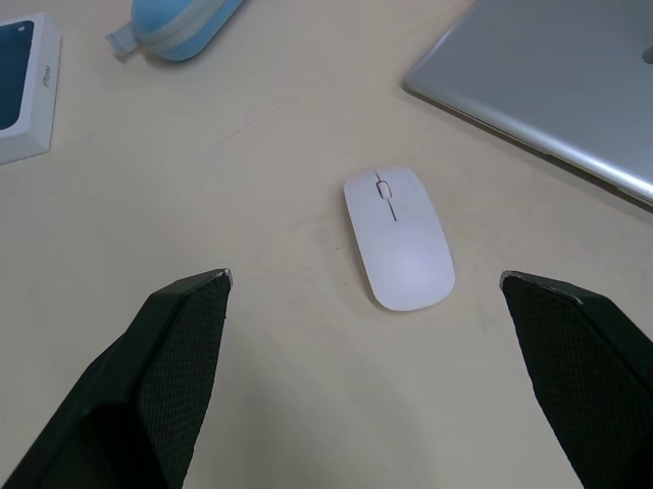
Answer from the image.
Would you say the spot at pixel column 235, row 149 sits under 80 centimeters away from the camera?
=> yes
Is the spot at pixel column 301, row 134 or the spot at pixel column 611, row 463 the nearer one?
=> The nearer one is the spot at pixel column 611, row 463.
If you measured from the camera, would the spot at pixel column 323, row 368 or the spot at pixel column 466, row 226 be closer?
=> the spot at pixel column 323, row 368
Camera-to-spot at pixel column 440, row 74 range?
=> About 32.3 centimeters.
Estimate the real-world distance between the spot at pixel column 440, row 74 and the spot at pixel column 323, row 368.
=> Around 24.6 centimeters, point to point.
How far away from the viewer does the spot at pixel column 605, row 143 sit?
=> About 26.9 centimeters.
